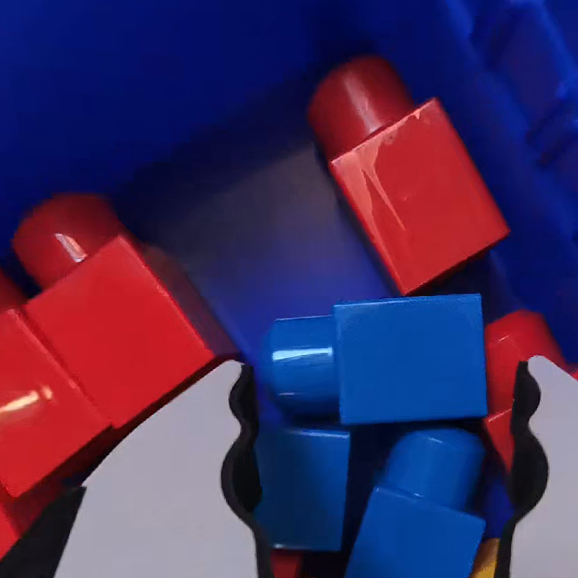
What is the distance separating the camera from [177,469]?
3.71 inches

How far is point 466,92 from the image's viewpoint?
0.143m

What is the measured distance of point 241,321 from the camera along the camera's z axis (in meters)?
0.183

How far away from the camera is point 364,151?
151 mm

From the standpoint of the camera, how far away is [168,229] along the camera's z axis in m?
0.189

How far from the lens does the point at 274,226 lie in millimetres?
185

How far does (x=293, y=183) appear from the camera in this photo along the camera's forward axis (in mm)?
185

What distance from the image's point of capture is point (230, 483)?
9.1cm

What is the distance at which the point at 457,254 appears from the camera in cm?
14.7
